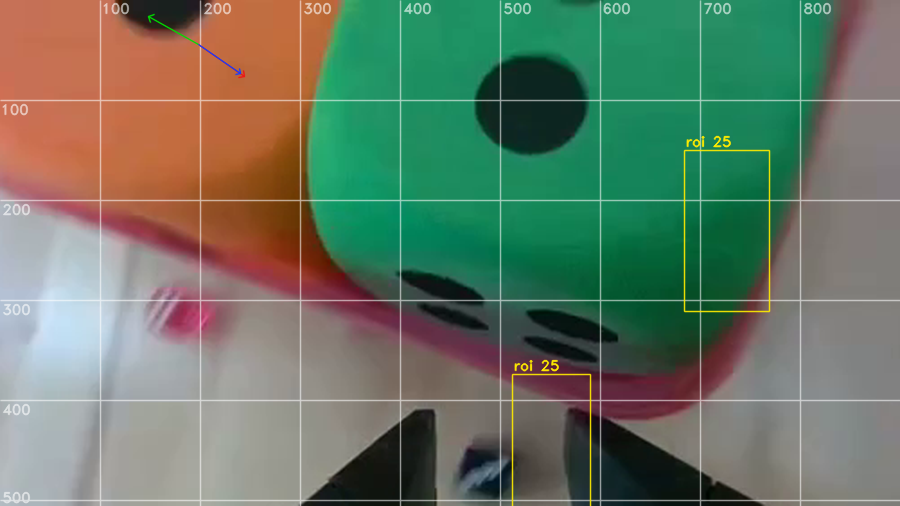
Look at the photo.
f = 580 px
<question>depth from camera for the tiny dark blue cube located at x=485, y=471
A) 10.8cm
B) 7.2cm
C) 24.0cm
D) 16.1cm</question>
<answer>D</answer>
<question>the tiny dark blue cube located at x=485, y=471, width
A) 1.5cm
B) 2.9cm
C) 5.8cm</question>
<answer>A</answer>
